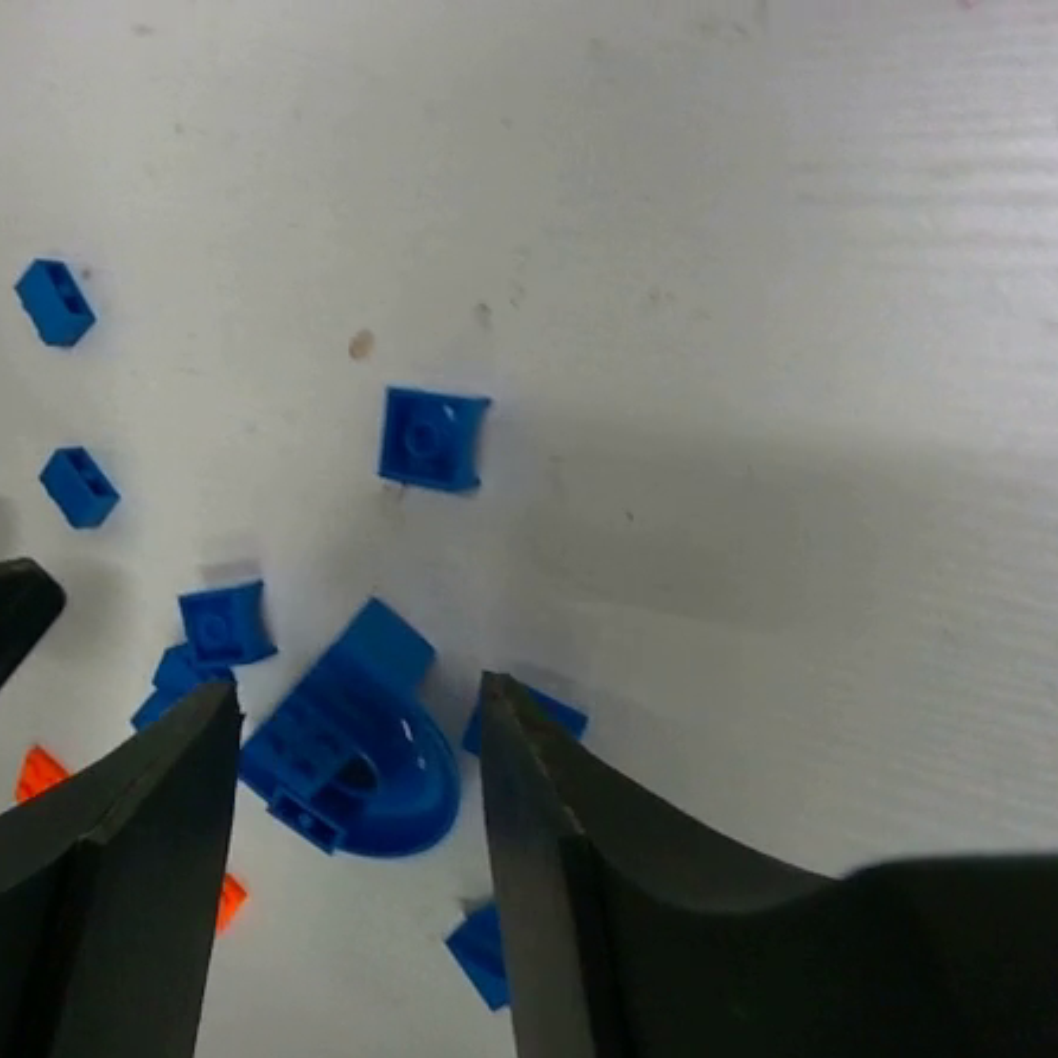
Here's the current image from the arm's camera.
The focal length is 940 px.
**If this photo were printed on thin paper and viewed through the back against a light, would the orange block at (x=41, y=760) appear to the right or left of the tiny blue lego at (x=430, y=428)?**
Right.

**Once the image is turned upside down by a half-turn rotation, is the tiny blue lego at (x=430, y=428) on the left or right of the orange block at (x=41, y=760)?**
Left.

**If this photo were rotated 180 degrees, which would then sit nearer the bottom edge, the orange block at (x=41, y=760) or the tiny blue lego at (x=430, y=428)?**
The tiny blue lego.

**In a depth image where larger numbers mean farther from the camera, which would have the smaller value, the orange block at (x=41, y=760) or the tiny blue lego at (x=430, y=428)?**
The tiny blue lego.

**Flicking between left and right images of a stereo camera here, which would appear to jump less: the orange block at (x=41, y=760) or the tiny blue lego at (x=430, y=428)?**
The orange block.

